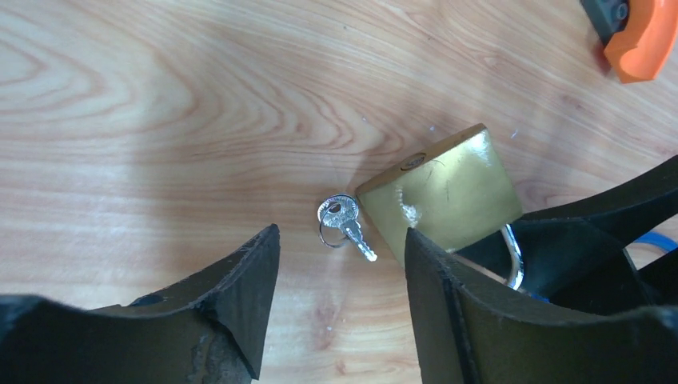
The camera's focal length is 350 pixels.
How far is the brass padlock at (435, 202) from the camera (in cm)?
16.2
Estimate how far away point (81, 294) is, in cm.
13.1
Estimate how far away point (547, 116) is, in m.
0.22
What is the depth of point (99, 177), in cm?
12.8
